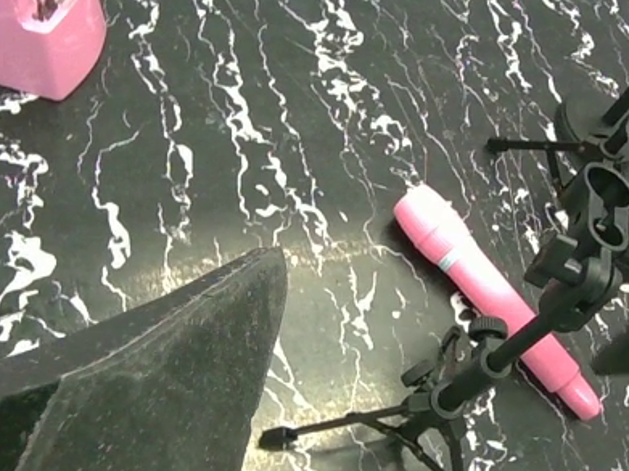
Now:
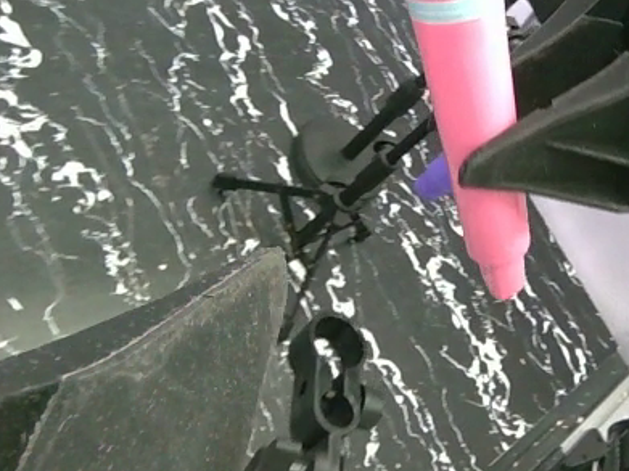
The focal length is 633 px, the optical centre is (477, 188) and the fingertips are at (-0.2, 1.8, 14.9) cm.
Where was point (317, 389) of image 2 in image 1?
[591, 215]
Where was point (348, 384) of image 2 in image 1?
[618, 218]
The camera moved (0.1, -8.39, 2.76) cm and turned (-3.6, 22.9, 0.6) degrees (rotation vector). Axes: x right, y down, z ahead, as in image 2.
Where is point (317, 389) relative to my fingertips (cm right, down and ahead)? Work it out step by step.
Same point in image 1: (591, 215)
Lens distortion: small
Without the rotation = (591, 215) rotated by (3.6, -22.9, -0.6) degrees = (334, 175)
Disparity in y = 175 - 389 = -214 px
Pixels from centre = 175 - 188 = -13 px
Depth = (focal length * move down - pixels from centre * move ahead) / disparity = (633 * (-8.39) - (-13) * 2.76) / (-214) = (-5310.87 - (-35.88)) / (-214) = -5274.99 / (-214) = 24.6 cm
Right of the camera = (x - centre x) * depth / focal length = (317 - 477) * 24.6 / 633 = -6.2 cm
Down from the camera = (y - centre y) * depth / focal length = (389 - 188) * 24.6 / 633 = 7.8 cm
From the fingertips = (right, down, depth) - fingertips = (-6.2, 7.8, 24.6) - (-0.2, 1.8, 14.9) = (-6.0, 6.0, 9.7) cm
Would the fingertips close on that exact spot? no
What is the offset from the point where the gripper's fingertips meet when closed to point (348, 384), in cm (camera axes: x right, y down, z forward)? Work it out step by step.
Same point in image 1: (618, 218)
Lens distortion: small
Without the rotation = (618, 218) rotated by (3.6, -22.9, -0.6) degrees = (361, 177)
Disparity in y = 177 - 384 = -207 px
Pixels from centre = 177 - 188 = -11 px
Depth = (focal length * move down - pixels from centre * move ahead) / disparity = (633 * (-8.39) - (-11) * 2.76) / (-207) = (-5310.87 - (-30.36)) / (-207) = -5280.51 / (-207) = 25.5 cm
Right of the camera = (x - centre x) * depth / focal length = (348 - 477) * 25.5 / 633 = -5.2 cm
Down from the camera = (y - centre y) * depth / focal length = (384 - 188) * 25.5 / 633 = 7.9 cm
From the fingertips = (right, down, depth) - fingertips = (-5.2, 7.9, 25.5) - (-0.2, 1.8, 14.9) = (-5.0, 6.1, 10.6) cm
Would the fingertips close on that exact spot? no
